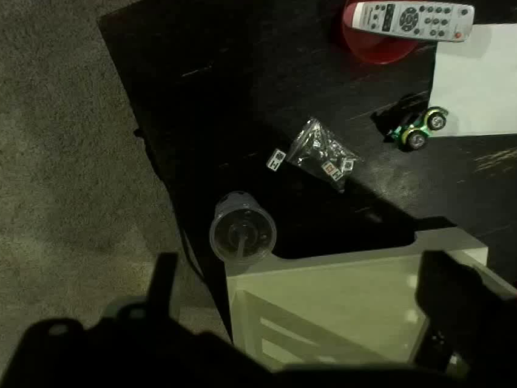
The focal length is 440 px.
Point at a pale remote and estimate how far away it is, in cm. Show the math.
Location: (409, 19)
Endpoints: (343, 14), (472, 24)
Span in the image = √((472 - 343)² + (24 - 14)²) = 129 px
Physical span ≈ 16.8 cm
Distance = focal length × physical span / span in the image = 440 × 16.8 / 129 = 57.3 cm
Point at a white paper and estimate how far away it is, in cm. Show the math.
Location: (488, 66)
Endpoints: (488, 25), (488, 134)
Span in the image = 134 - 25 = 109 px
Physical span ≈ 16.8 cm
Distance = focal length × physical span / span in the image = 440 × 16.8 / 109 = 67.8 cm
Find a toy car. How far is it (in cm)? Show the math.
Location: (423, 122)
Endpoints: (400, 144), (440, 107)
Span in the image = √((440 - 400)² + (144 - 107)²) = 54 px
Physical span ≈ 7.7 cm
Distance = focal length × physical span / span in the image = 440 × 7.7 / 54 = 62.7 cm
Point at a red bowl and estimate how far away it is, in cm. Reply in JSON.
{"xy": [380, 50], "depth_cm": 65.7}
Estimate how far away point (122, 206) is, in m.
1.20
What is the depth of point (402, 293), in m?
0.73
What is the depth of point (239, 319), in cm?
73.6
